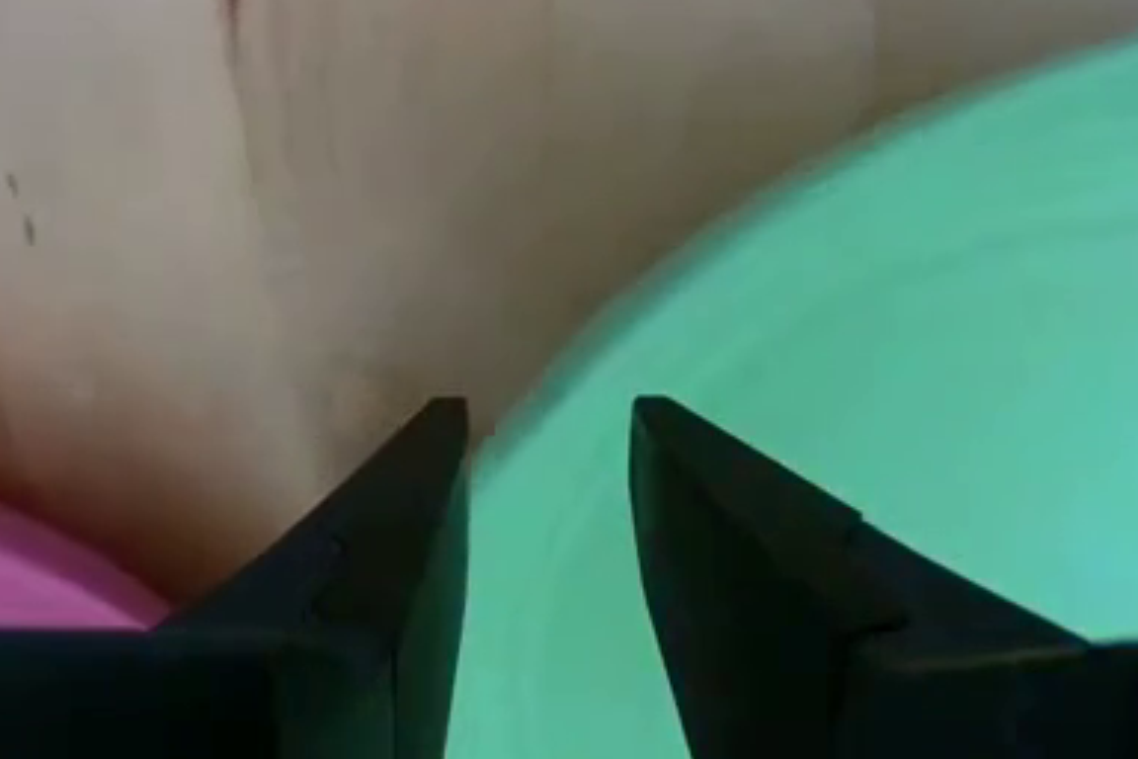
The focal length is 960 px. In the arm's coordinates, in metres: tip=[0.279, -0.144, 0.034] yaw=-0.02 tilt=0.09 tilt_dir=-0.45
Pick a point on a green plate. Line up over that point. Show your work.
Green plate: at (1035, 327)
Spot straight below the gripper: (498, 280)
Gap right in the image: about 0.083 m
Gap up in the image: about -0.006 m
Image right, in the arm's axes = (cos(yaw), sin(yaw)) = (cos(-0.02), sin(-0.02)) = (1.000, -0.020)
Image up, in the arm's axes = (-sin(yaw), cos(yaw)) = (0.020, 1.000)
Move = gap right * image right + gap up * image up = 0.083 * (1.000, -0.020) + (-0.006) * (0.020, 1.000) = (0.083, -0.008) m
New position = tip + move = (0.279, -0.144) + (0.083, -0.008) = (0.362, -0.152) m
Distance to move = sqrt(0.083^2 + (-0.008)^2) = 0.083 m
Lined up to begin with (within 0.02 m)? 0.083 >= 0.02, so no
